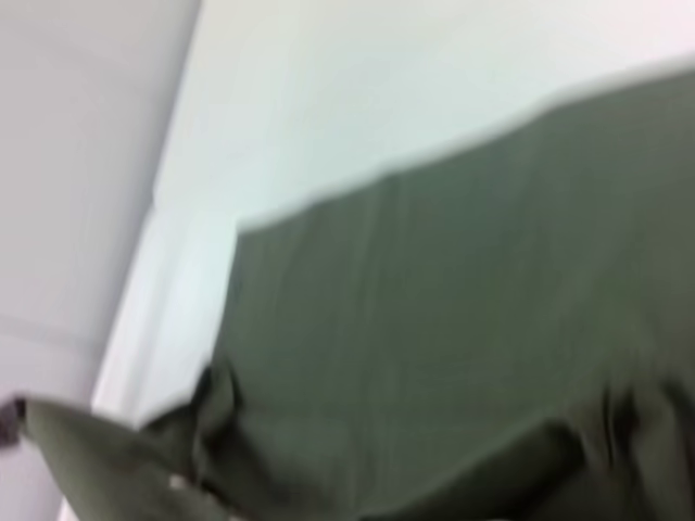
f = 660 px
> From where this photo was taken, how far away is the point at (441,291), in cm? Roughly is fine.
41
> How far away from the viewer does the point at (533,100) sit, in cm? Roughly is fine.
40
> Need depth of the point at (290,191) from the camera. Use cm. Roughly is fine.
63
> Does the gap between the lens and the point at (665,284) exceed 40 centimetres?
No.
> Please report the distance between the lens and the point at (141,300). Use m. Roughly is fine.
0.87
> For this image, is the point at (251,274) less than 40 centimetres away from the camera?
No.
